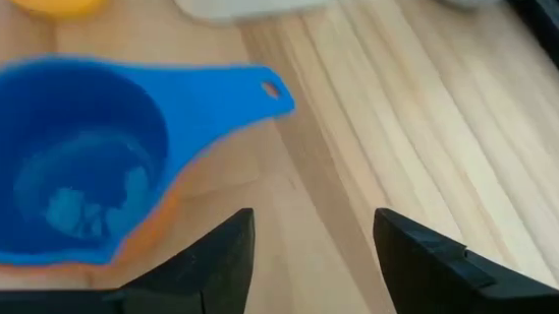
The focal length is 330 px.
**Question:** The spot at pixel column 225, row 131 and the spot at pixel column 428, row 18: how much farther off is the second one (mm)? Answer in JSON.
**Answer:** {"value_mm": 137}

**Question:** Depth check: which is nearer the camera, the spot at pixel column 485, row 111 or the spot at pixel column 141, row 37? Answer in JSON.
**Answer:** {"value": "spot at pixel column 141, row 37"}

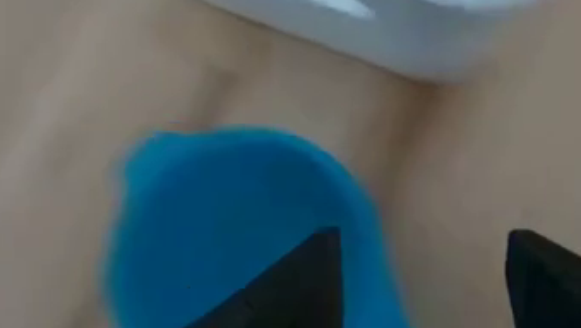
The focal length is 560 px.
**Question:** The spot at pixel column 244, row 279 and the spot at pixel column 333, row 50: how much farther off is the second one (mm)? Answer in JSON.
**Answer:** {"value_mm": 42}

